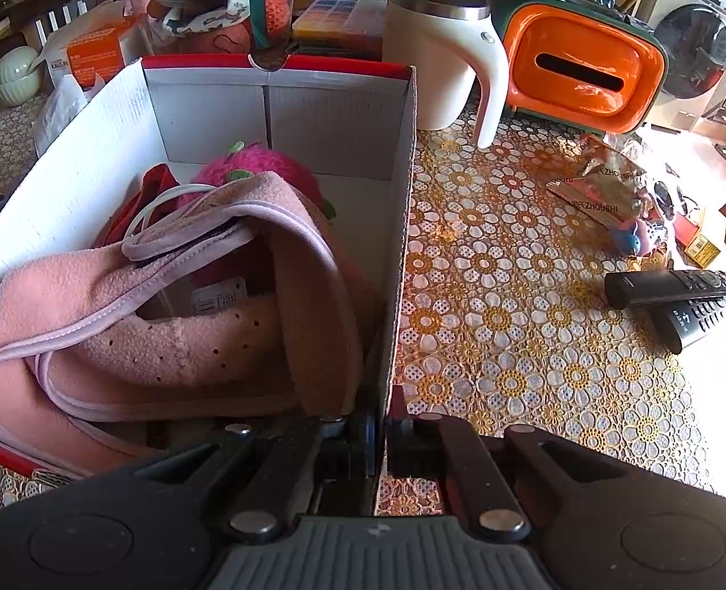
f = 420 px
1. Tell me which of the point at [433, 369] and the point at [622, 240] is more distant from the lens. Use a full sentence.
Depth comparison of the point at [433, 369] and the point at [622, 240]: the farther is the point at [622, 240].
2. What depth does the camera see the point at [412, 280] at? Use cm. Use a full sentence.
Seen from the camera, the point at [412, 280] lies at a depth of 28.2 cm.
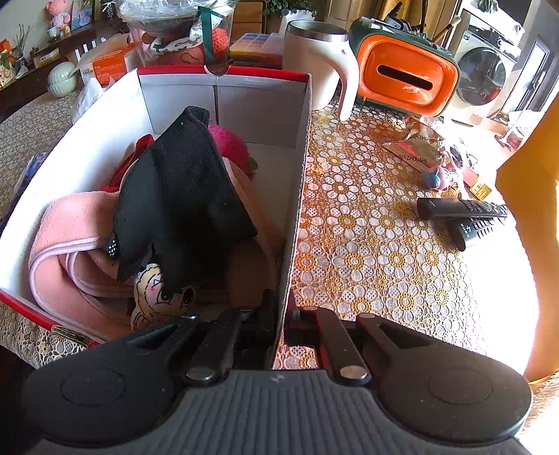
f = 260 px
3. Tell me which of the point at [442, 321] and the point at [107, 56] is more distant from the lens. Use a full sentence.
Depth comparison of the point at [442, 321] and the point at [107, 56]: the farther is the point at [107, 56].
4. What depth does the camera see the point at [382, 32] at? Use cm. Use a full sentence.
Seen from the camera, the point at [382, 32] lies at a depth of 27.2 cm.
